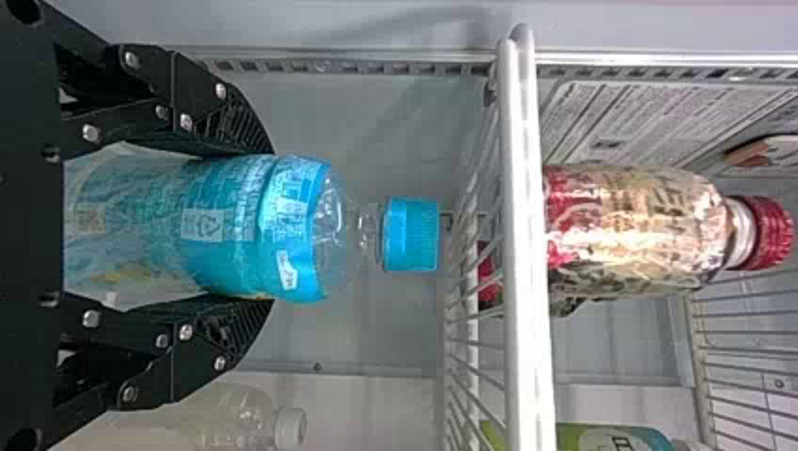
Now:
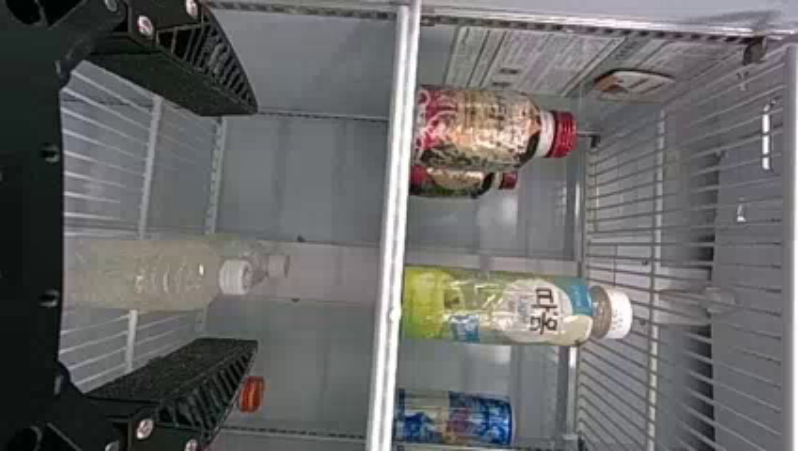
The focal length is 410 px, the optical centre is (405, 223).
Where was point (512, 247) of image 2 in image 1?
[598, 368]
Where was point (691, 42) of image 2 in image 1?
out of view
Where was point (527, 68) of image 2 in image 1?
[636, 139]
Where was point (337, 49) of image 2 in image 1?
[376, 125]
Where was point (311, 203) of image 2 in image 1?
[331, 320]
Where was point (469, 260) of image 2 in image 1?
hidden
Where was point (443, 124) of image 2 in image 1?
[579, 228]
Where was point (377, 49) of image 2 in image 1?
[432, 122]
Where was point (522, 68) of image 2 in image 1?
[628, 139]
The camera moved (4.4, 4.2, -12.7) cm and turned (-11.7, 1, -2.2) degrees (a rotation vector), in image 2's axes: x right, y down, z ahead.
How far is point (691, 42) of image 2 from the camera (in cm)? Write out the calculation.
Same point in image 1: out of view, so can't triangulate
Depth by eye ≈ 33.4 cm
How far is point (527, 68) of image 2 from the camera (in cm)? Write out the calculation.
Same point in image 1: (636, 139)
Lens distortion: small
With the camera's turn undone = (636, 139) rotated by (11.7, -1, 2.2) degrees = (646, 58)
Parallax in x = 646 - 527 = 119 px
Pixels from centre = 646 - 405 = 241 px
Depth = (focal length * move right - pixels from centre * move ahead) / parallax = (410 * 4.4 - 241 * (-12.7)) / 119 = (1804 - (-3060.7)) / 119 = 4864.7 / 119 = 40.9 cm
